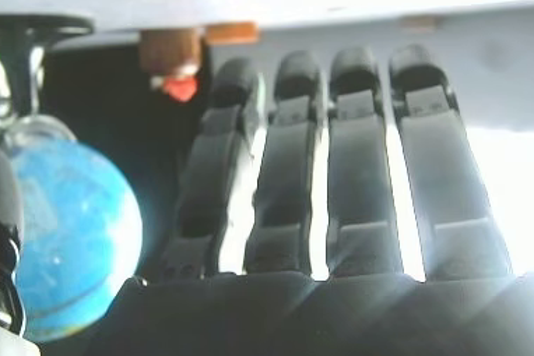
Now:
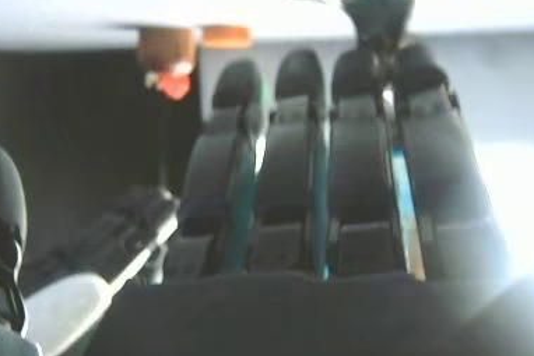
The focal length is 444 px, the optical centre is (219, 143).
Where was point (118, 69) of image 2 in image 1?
[123, 66]
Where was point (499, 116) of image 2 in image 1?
[527, 95]
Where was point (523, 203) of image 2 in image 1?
out of view
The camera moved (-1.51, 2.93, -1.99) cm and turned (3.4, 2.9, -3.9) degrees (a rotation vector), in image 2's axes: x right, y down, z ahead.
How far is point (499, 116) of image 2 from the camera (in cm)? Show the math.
Same point in image 1: (527, 95)
Lens distortion: too large to triangulate
Depth by eye ~ 49.8 cm
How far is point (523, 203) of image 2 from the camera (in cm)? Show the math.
Same point in image 1: out of view, so can't triangulate
Depth by eye ~ 50.6 cm
